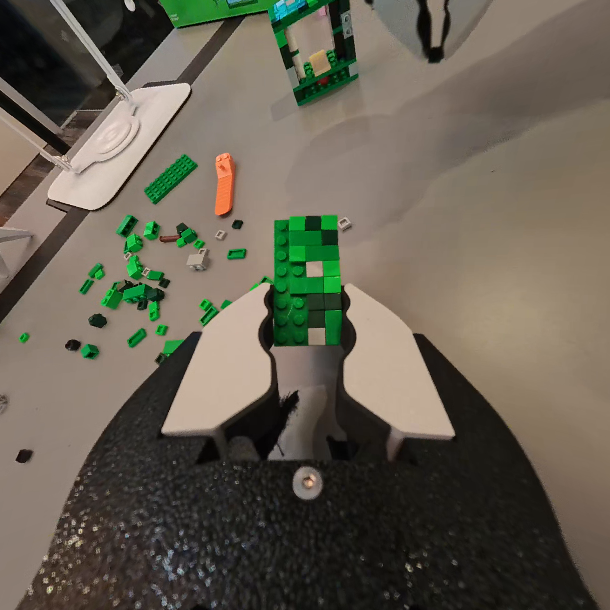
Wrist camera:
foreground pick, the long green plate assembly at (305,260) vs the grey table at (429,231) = long green plate assembly
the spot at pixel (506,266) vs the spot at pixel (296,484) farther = spot at pixel (506,266)
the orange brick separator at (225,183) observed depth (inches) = 10
